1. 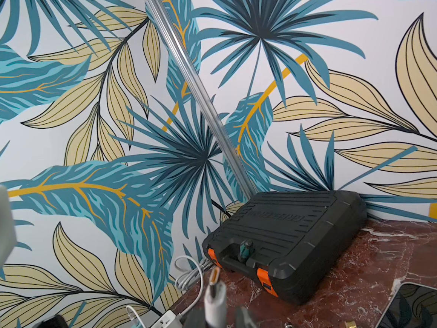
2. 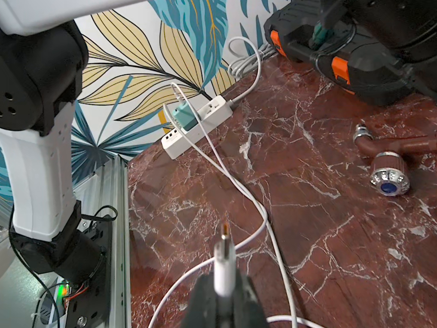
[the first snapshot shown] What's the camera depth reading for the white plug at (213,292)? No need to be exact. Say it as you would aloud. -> eight centimetres
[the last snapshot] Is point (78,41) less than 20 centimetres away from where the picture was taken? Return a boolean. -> false
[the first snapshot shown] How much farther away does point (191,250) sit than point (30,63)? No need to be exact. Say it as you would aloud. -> seventeen centimetres
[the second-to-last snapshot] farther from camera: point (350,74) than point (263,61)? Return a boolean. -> false
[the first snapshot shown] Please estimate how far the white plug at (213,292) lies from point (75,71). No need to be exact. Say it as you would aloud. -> seventy-five centimetres
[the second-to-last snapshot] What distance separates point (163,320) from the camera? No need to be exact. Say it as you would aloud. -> fifty-nine centimetres
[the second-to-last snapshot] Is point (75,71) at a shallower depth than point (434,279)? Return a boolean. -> false
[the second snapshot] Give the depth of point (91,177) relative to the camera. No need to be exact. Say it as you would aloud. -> seventy-five centimetres
